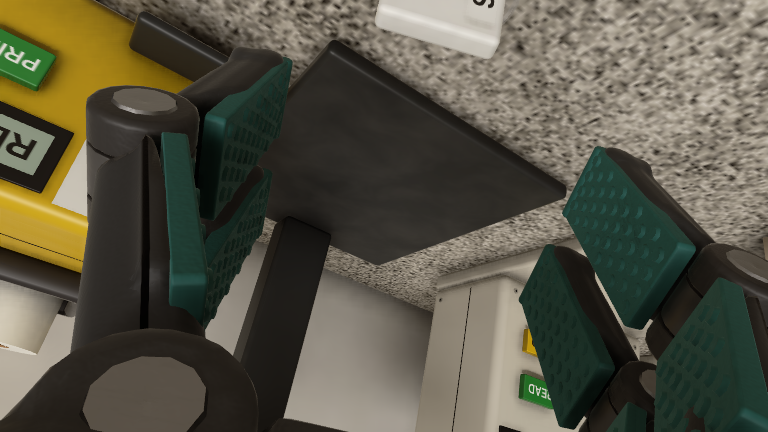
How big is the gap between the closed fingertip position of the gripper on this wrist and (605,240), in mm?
43

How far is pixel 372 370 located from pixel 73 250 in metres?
0.509

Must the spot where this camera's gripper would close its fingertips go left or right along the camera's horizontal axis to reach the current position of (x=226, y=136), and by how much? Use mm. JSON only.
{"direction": "left", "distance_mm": 34}

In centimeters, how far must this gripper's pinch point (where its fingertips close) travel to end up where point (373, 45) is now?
25.5

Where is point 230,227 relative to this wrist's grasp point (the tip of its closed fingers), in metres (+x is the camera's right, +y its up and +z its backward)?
(-0.041, -0.003, 0.016)

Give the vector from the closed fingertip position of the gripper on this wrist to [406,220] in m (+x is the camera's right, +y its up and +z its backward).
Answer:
(0.015, -0.005, -0.419)

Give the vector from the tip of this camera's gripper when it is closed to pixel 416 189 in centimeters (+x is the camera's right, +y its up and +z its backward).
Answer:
(2.2, 2.4, -35.8)

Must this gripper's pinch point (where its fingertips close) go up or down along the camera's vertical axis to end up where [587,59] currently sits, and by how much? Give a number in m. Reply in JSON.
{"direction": "up", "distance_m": 0.098}

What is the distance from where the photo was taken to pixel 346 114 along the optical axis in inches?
15.97

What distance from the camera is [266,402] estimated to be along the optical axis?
1.708 ft

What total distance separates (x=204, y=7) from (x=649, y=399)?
354 millimetres

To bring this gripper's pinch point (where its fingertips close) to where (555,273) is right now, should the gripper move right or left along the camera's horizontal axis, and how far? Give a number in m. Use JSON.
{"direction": "right", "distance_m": 0.036}

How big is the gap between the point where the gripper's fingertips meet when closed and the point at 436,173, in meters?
0.331

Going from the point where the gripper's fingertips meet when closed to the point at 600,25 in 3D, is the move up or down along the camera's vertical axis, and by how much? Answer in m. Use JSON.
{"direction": "up", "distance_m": 0.110}

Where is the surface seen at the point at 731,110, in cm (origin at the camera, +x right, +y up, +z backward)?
(22.7, 6.9, -34.5)

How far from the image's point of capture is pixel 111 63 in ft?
1.168

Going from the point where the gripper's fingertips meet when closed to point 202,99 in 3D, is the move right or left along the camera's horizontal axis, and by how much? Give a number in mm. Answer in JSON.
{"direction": "left", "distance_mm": 39}

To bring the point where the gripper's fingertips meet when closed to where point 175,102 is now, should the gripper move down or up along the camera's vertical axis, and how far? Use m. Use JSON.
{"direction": "up", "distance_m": 0.017}

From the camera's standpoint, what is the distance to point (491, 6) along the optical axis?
211 mm

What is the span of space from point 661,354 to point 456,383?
526mm
